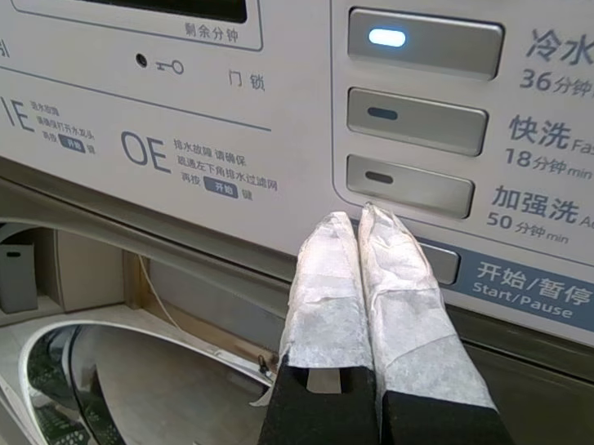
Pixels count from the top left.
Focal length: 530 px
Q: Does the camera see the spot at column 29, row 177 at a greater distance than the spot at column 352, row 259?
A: Yes.
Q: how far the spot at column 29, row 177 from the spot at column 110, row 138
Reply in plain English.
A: Straight-line distance, the spot at column 29, row 177 to the spot at column 110, row 138: 62 millimeters.
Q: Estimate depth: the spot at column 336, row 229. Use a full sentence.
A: From the look of it, the spot at column 336, row 229 is 143 millimeters from the camera.
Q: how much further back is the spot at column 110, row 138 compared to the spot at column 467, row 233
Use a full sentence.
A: The camera's distance to the spot at column 110, row 138 is greater than its distance to the spot at column 467, row 233 by 31 millimeters.
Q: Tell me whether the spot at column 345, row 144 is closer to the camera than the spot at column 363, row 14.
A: No.
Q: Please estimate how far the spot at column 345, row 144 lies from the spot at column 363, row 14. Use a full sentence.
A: Taking depth into account, the spot at column 345, row 144 and the spot at column 363, row 14 are 35 millimeters apart.
